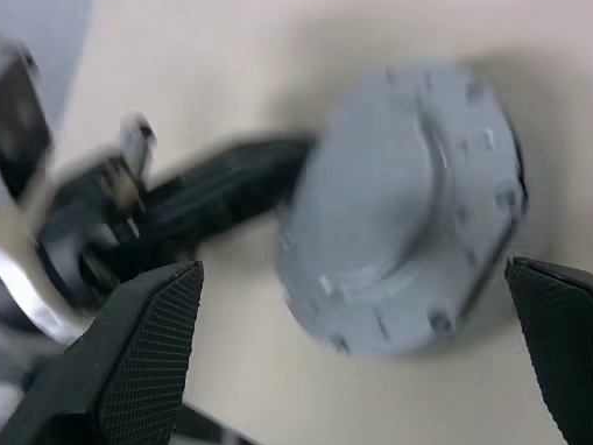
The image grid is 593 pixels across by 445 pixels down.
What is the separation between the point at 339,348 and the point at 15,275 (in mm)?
108

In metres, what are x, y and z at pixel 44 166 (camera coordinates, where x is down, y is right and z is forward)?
(-0.020, -0.090, 0.165)

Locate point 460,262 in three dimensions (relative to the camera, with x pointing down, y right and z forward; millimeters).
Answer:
(10, 42, 116)

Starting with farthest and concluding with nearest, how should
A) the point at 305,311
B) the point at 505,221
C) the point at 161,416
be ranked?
the point at 305,311
the point at 505,221
the point at 161,416

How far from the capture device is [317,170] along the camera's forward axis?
0.165 metres

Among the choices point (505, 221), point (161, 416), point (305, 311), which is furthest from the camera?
point (305, 311)

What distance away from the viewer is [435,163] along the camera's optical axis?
127mm

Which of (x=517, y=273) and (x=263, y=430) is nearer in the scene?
(x=517, y=273)

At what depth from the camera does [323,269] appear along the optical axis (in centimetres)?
15.3

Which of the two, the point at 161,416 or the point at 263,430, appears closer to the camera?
the point at 161,416

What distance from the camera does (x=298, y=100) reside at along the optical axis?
0.769 ft

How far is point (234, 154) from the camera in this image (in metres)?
0.171

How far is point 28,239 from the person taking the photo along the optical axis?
154 mm

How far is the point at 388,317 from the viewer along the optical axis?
12.9 cm

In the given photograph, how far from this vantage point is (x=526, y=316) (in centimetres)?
9.2

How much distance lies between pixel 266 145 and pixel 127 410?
4.79 inches

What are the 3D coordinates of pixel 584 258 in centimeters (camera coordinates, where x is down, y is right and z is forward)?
(1.0, 8.0, 12.7)

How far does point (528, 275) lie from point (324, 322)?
0.229 ft

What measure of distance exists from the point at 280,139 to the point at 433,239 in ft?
0.245

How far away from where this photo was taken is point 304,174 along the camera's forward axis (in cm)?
17.0

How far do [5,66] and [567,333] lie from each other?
0.162m

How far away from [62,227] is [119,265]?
0.022 metres

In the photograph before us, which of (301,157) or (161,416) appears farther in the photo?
(301,157)
